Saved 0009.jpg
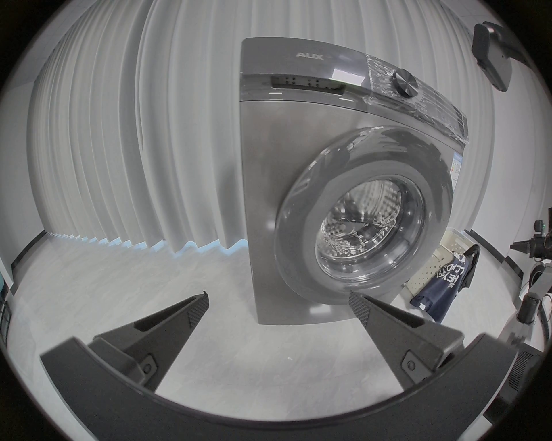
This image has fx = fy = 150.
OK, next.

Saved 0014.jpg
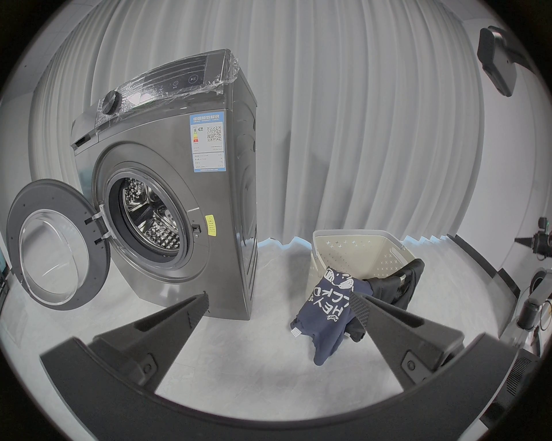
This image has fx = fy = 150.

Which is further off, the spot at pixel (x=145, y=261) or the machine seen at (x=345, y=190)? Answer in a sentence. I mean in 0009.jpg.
Looking at the spot at pixel (x=145, y=261) and the machine seen at (x=345, y=190), the one further back is the spot at pixel (x=145, y=261).

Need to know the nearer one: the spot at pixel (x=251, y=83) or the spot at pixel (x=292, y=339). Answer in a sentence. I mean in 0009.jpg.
Looking at the spot at pixel (x=251, y=83) and the spot at pixel (x=292, y=339), what sits nearer the lens is the spot at pixel (x=251, y=83).

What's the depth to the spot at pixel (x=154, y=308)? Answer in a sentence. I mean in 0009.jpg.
The camera is separated from the spot at pixel (x=154, y=308) by 54.0 centimetres.

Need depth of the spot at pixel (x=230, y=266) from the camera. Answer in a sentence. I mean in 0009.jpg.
The distance between the lens and the spot at pixel (x=230, y=266) is 84.6 centimetres.

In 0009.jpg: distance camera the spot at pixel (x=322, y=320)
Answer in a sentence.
The camera is separated from the spot at pixel (x=322, y=320) by 52.5 centimetres.

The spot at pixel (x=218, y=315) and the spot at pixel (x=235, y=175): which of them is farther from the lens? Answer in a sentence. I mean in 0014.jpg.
From the camera's viewpoint, the farther of the spot at pixel (x=218, y=315) and the spot at pixel (x=235, y=175) is the spot at pixel (x=218, y=315).

